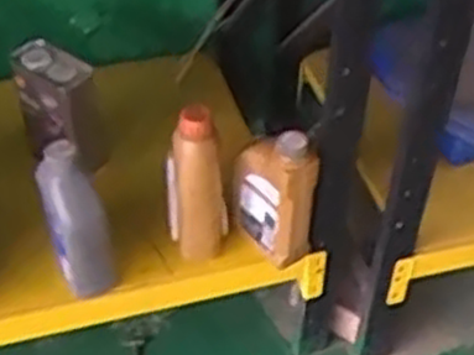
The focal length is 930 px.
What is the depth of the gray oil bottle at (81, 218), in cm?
117.9
